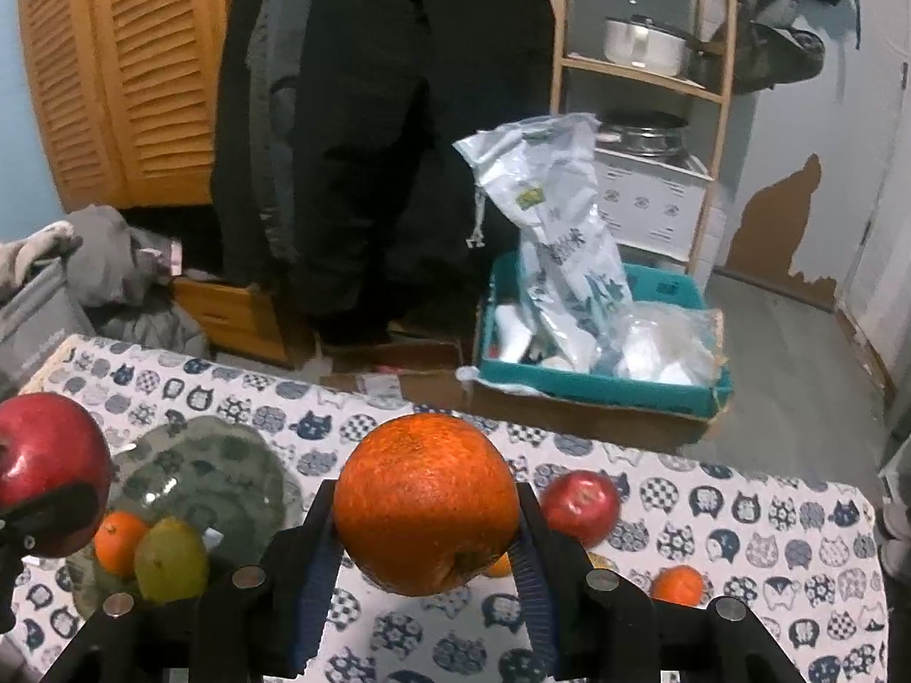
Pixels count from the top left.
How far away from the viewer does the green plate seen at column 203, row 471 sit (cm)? 42.7 centimeters.
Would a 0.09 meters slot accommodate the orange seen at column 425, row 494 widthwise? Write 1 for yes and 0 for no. 1
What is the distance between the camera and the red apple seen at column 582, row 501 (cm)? 32.8 centimeters.
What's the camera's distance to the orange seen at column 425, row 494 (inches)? 3.6 inches.
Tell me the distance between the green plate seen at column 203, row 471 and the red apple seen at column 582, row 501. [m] 0.371 meters.
